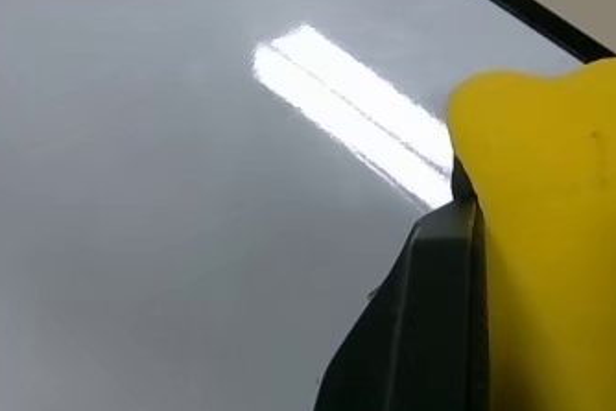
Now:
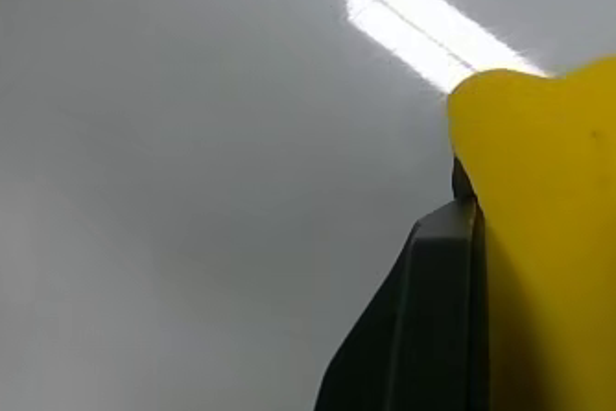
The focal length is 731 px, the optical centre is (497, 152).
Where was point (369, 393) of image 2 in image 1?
on the gripper
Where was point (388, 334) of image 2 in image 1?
on the gripper
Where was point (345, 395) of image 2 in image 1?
on the gripper
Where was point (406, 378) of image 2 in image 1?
on the gripper
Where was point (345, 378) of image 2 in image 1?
on the gripper
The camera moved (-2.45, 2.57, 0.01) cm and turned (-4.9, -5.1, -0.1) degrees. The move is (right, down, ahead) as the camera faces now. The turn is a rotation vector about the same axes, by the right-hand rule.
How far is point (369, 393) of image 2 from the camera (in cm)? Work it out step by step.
In image 1: it moves with the camera, so can't triangulate
Depth by eye ≈ 6.4 cm
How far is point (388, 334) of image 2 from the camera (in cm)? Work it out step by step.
In image 1: it moves with the camera, so can't triangulate
Depth by eye ≈ 6.8 cm
